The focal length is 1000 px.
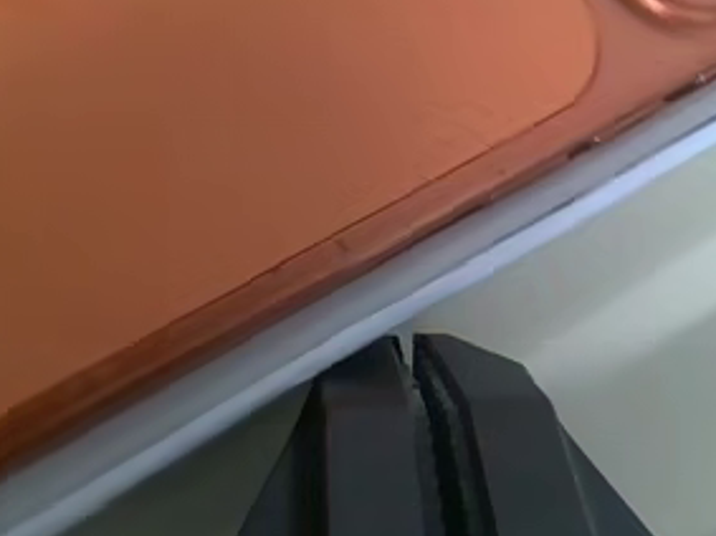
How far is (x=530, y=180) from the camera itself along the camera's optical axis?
0.09 metres

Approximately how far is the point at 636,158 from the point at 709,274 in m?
0.03

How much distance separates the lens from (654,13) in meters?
0.10

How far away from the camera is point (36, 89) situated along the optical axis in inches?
3.13

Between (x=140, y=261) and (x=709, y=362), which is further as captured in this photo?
(x=709, y=362)

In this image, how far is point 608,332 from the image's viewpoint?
112mm

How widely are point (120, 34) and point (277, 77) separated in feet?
0.04

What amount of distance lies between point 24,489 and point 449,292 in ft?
0.13

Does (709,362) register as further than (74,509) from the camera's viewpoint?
Yes

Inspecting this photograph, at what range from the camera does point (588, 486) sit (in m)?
0.07

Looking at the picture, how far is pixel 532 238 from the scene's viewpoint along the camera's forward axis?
9.2 cm

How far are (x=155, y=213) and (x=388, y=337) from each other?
2.4 centimetres

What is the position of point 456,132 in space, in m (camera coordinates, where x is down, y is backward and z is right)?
(-0.012, -0.088, 0.009)

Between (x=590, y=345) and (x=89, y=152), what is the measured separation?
0.06 m

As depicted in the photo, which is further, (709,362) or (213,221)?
(709,362)

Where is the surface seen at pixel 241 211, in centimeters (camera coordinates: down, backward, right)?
(-0.5, -8.2, -1.0)

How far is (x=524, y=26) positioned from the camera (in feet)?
0.30

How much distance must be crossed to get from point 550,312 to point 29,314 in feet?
0.19

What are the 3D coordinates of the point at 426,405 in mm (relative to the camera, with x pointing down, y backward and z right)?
(11, -82, 6)

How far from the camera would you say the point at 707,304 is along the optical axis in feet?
0.38

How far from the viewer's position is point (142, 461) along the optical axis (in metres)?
0.08
